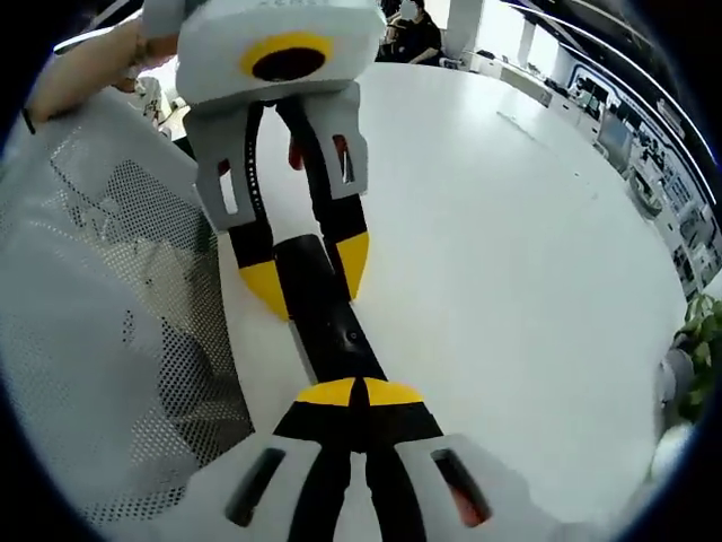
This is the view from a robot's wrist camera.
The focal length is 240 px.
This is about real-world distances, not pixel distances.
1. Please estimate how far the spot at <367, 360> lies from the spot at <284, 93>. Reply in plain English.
Going straight from the spot at <367, 360> to the spot at <284, 93> covers 14.5 cm.
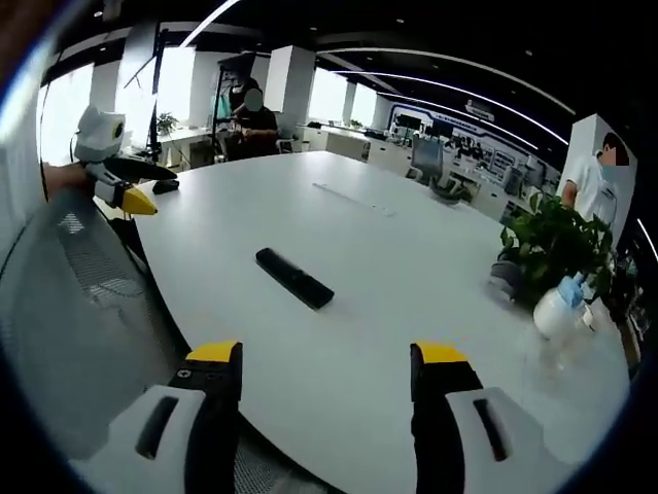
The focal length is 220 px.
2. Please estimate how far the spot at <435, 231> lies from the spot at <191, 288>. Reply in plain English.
Going straight from the spot at <435, 231> to the spot at <191, 288> covers 62.3 cm.
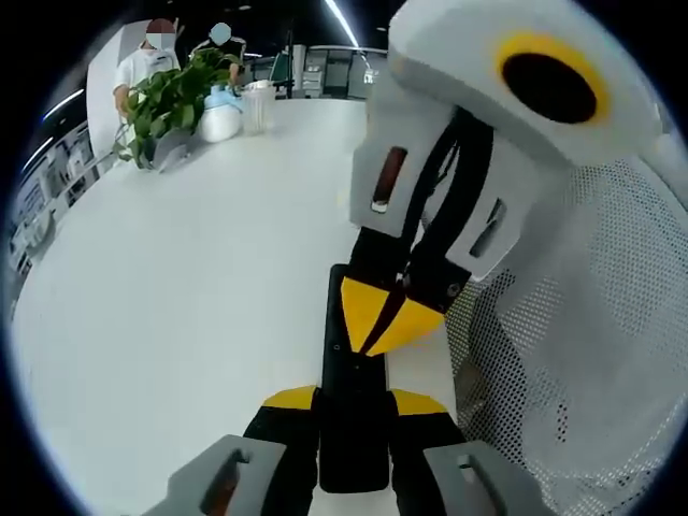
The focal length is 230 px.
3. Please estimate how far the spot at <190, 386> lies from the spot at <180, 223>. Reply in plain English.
Going straight from the spot at <190, 386> to the spot at <180, 223> covers 20.4 cm.
